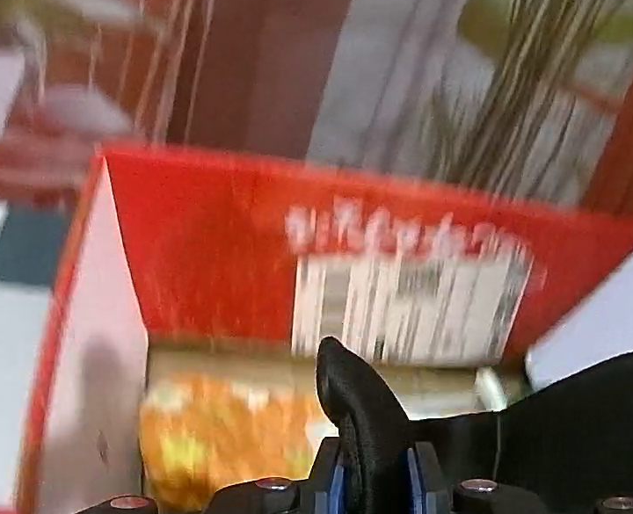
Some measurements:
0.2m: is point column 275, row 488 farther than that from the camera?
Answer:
No
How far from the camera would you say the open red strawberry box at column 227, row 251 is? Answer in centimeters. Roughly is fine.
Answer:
32
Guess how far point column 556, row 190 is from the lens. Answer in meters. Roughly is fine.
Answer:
0.63
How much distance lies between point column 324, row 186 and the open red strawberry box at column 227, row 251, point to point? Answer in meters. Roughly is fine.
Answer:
0.06
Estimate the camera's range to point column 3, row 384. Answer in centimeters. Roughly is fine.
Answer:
32
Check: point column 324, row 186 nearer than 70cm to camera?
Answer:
Yes
